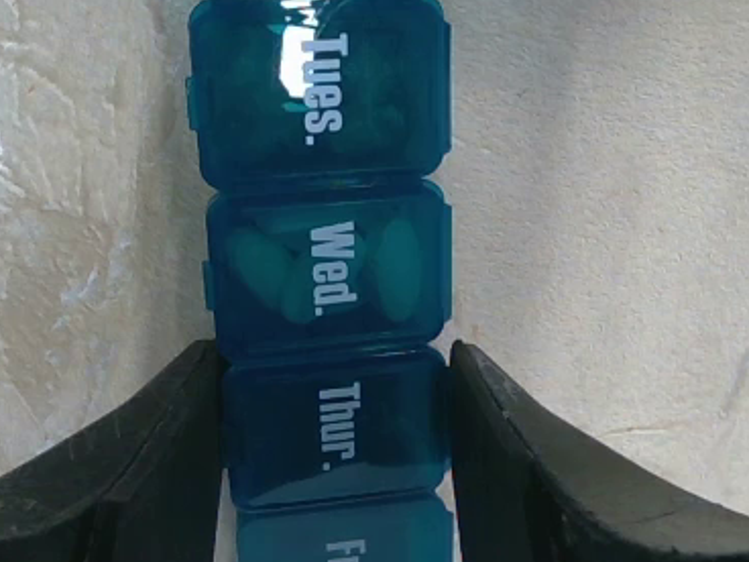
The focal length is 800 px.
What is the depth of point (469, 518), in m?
0.12
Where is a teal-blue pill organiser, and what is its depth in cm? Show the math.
Position in the image: (322, 428)
Opposite edges: (227, 437), (444, 421)
Size in pixels = √((444 - 227)² + (437 - 421)²) = 218 px
Real size ≈ 3.7 cm
Distance = focal length × real size / size in pixels = 800 × 3.7 / 218 = 13.6 cm
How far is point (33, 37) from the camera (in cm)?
13.1
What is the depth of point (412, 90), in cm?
12.2
